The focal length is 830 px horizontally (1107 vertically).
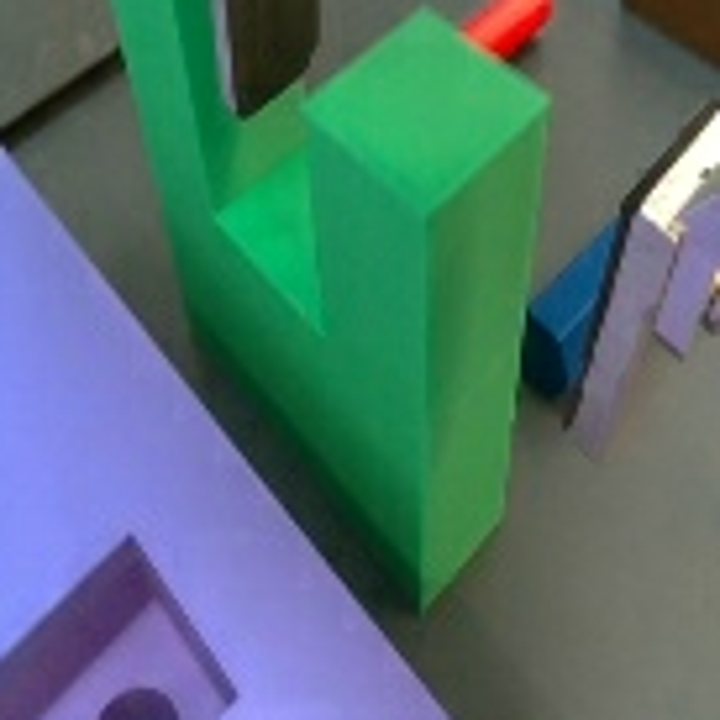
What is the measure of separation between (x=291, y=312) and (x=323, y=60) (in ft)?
0.501

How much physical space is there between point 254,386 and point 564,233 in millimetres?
106

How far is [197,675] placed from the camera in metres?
0.163

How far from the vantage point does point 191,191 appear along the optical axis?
0.657ft

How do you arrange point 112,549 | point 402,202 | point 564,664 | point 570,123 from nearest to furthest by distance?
1. point 402,202
2. point 112,549
3. point 564,664
4. point 570,123

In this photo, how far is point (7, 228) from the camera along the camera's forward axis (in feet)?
0.648

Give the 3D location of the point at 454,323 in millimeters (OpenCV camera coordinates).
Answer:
(17, -5, 147)

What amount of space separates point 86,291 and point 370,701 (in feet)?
0.319

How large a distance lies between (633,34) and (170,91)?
0.201 metres

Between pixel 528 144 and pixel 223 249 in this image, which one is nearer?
pixel 528 144

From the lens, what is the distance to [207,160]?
0.613 ft

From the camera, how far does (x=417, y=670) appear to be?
0.640 ft

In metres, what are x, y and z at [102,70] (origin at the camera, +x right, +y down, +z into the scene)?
(-0.099, -0.084, 0.320)

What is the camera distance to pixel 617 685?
0.623 feet

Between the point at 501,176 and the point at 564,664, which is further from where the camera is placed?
the point at 564,664

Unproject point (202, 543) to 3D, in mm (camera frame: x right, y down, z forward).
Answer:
(-29, 26, 153)

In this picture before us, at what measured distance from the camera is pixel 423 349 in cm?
14.5

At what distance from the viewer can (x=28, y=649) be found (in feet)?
0.487

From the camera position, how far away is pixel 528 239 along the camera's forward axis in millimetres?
153

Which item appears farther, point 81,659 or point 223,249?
point 223,249

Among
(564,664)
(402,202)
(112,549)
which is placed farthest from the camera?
(564,664)

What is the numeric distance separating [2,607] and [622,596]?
140mm

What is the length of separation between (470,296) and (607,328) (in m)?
0.035
